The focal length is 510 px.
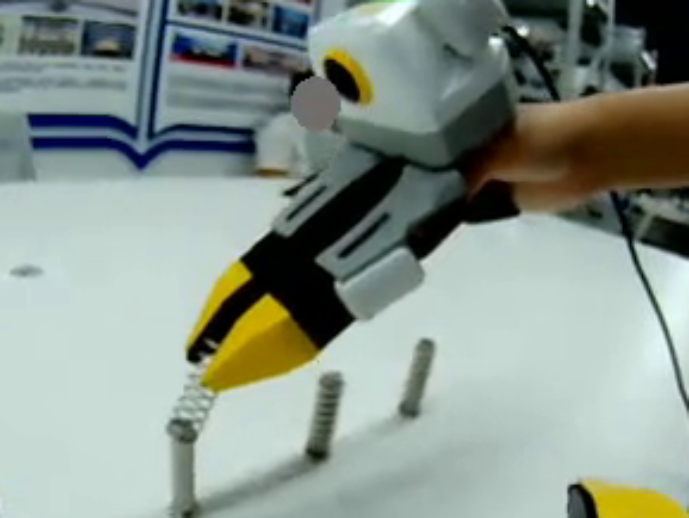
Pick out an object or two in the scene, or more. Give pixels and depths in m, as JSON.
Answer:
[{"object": "small silver coil spring", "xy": [191, 397], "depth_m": 0.207}]

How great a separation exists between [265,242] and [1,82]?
2120 mm

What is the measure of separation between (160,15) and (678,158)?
7.863 ft

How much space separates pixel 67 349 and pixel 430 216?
12.14 inches

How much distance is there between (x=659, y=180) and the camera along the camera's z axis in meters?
0.21

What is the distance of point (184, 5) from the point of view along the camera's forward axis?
2141 mm

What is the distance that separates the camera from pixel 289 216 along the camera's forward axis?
236 millimetres

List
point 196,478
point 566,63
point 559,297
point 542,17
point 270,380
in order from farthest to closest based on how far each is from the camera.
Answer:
point 542,17, point 566,63, point 559,297, point 270,380, point 196,478

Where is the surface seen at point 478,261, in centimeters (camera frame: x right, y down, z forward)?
(23.1, 0.4, 85.3)

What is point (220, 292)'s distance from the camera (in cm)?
22.0

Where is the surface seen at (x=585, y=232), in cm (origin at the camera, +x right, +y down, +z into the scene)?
(74.8, -7.9, 143.9)

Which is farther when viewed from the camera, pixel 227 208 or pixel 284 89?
pixel 284 89

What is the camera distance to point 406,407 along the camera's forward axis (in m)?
0.36

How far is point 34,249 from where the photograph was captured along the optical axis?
547 millimetres

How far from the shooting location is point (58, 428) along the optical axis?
10.24 inches

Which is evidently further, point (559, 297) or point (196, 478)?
point (559, 297)

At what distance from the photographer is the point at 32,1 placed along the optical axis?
1.63 meters

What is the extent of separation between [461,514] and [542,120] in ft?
0.70
